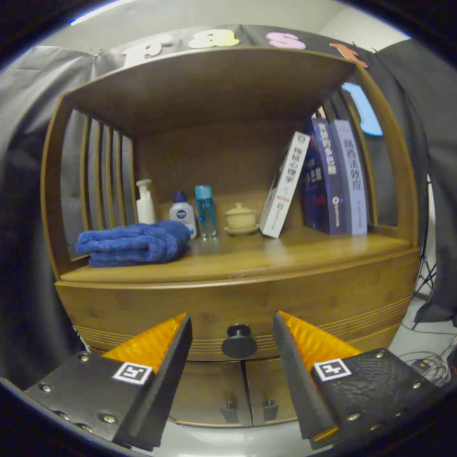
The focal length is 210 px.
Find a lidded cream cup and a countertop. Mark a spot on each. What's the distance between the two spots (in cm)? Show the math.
Lidded cream cup: pixel (241, 218), depth ≈ 45.7 cm
Countertop: pixel (266, 254), depth ≈ 28.5 cm
Gap across the image ≈ 8.1 cm
Depth gap = 45.7 − 28.5 = 17.2 cm
Total distance = √(gap across the image² + depth gap²) = √(8.1² + 17.2²) = 19.0 cm
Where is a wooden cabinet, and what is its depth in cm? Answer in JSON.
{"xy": [127, 311], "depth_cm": 22.0}
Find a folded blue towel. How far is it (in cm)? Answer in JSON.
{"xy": [134, 243], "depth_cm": 27.5}
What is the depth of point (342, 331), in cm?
22.5
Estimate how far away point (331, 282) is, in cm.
21.4
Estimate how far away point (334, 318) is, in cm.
22.3
